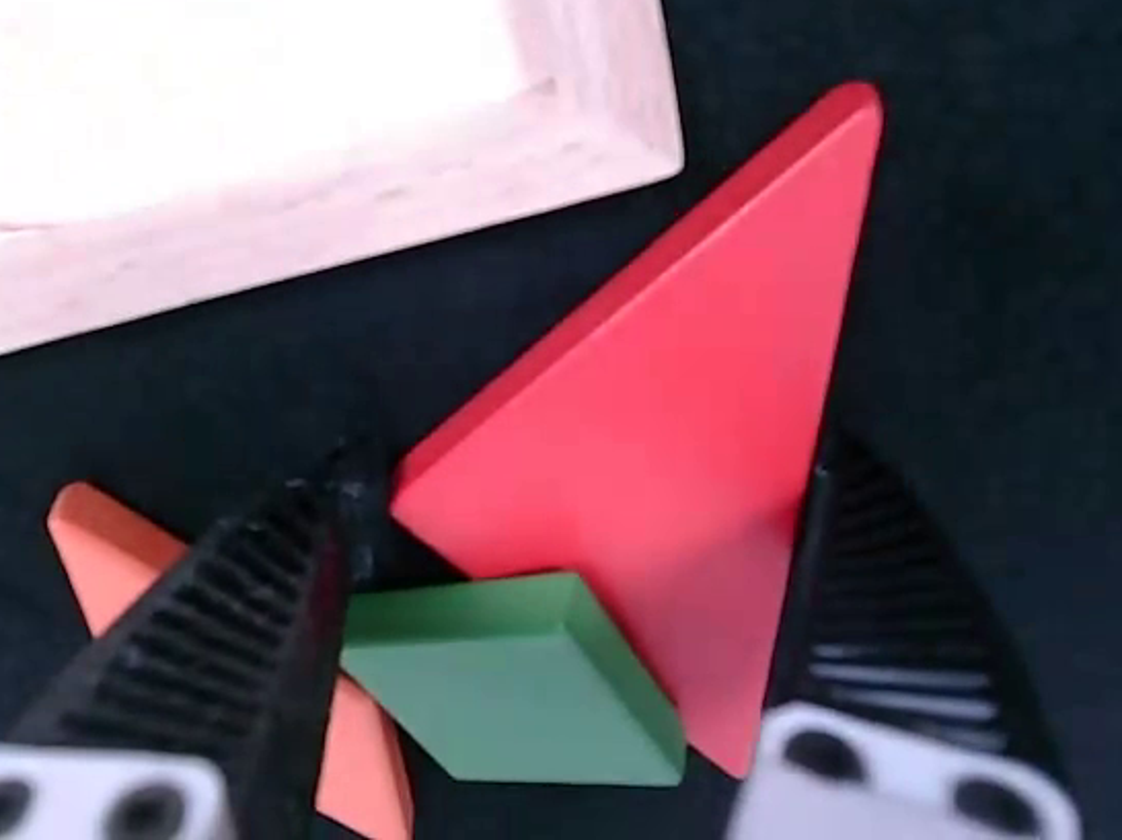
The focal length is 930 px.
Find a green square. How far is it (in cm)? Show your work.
Position in the image: (514, 672)
Endpoints: (356, 679), (654, 679)
Apparent size = 654 - 356 = 298 px
Physical size ≈ 3.9 cm
Depth = focal length · physical size / apparent size = 930 · 3.9 / 298 = 12.2 cm
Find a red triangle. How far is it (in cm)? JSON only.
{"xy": [687, 411], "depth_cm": 10.9}
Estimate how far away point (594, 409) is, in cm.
10.9
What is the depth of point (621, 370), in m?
0.106
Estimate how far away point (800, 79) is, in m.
0.098
